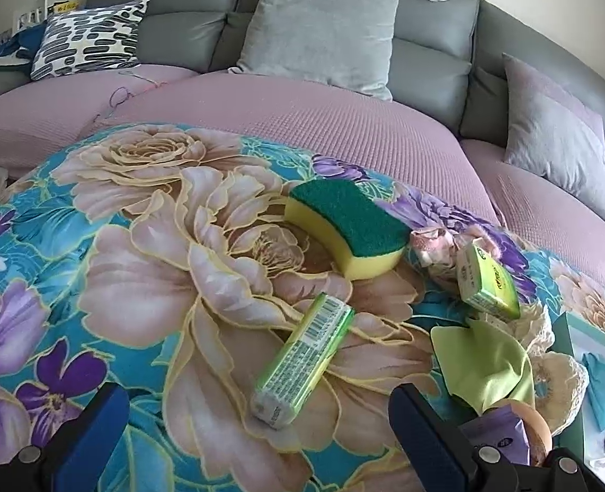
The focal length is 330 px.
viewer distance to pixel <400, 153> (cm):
47.8
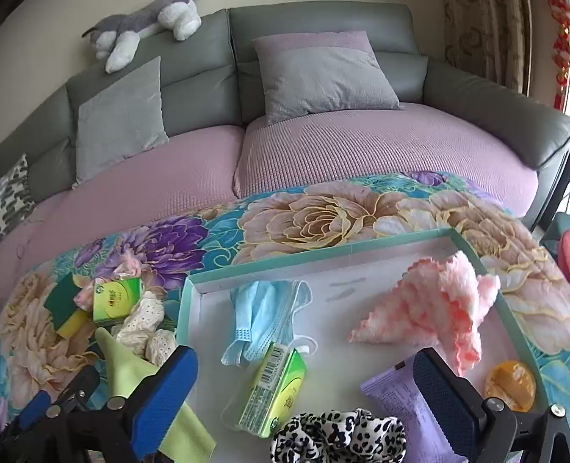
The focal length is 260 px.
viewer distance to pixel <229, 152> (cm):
65.0
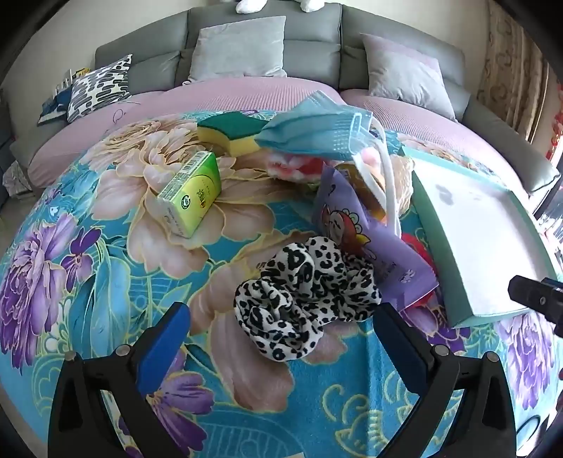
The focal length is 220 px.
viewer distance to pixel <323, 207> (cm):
13.7
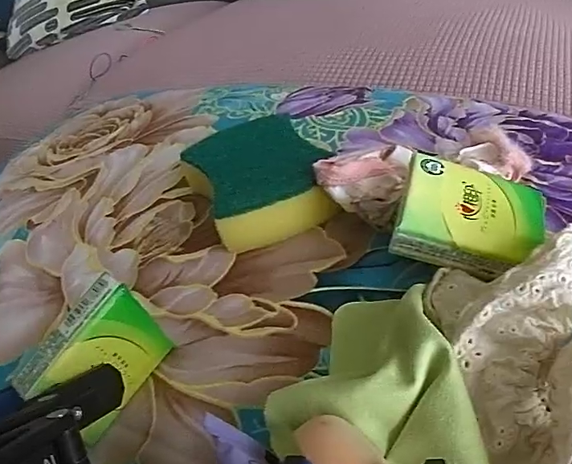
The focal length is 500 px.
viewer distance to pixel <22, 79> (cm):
90.6
